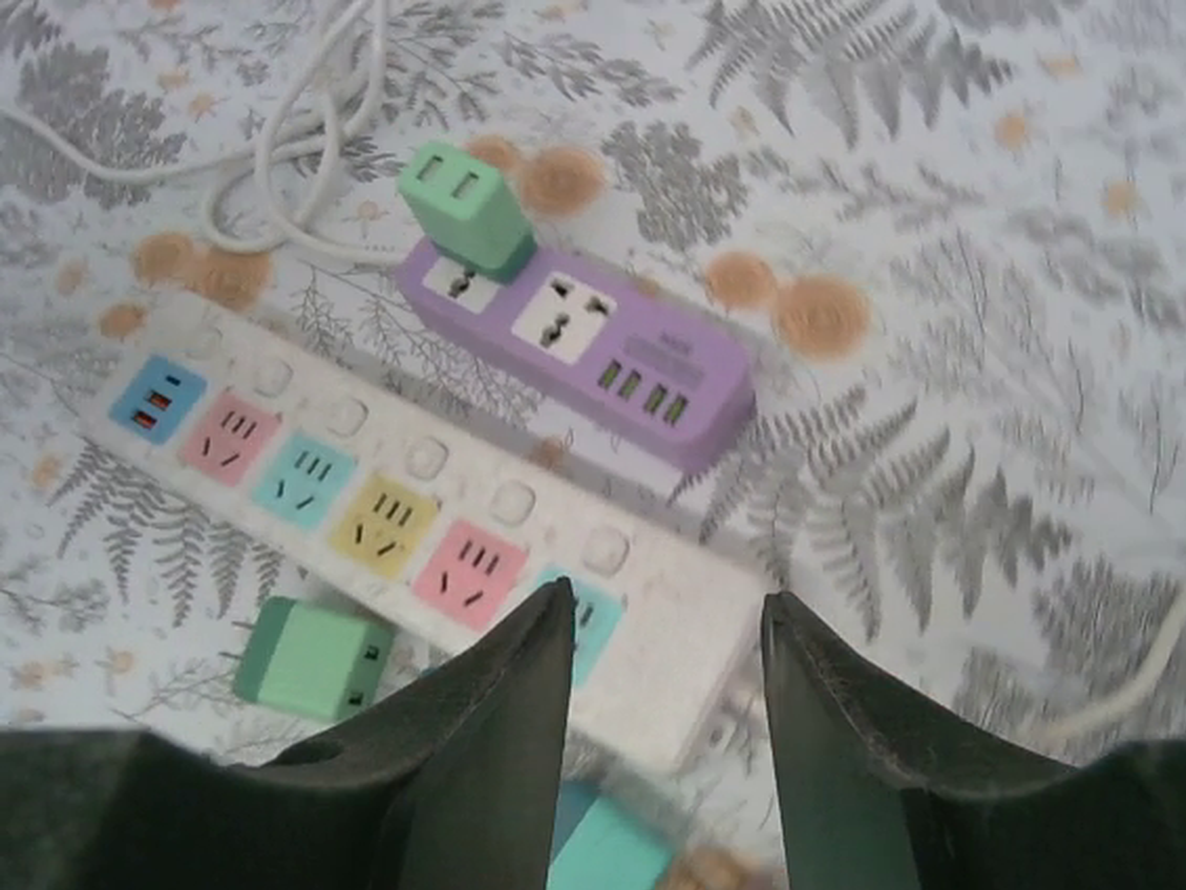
Tapping the purple socket strip at [626, 357] on its right side as the camera sees it: will that move the purple socket strip at [626, 357] away from the green plug at [315, 662]?
no

Tearing strips off a print of this image starting at its bottom, which of the white power strip at [408, 513] or the green plug at [315, 662] is torn away first?
the green plug

If someone viewed this photo upside down, would the green plug at [315, 662] look lower than the teal plug at [458, 198] to them?
no

Would the white power strip at [408, 513] have a bigger row number than the purple socket strip at [626, 357] in an image array where row 0 is the top?
yes

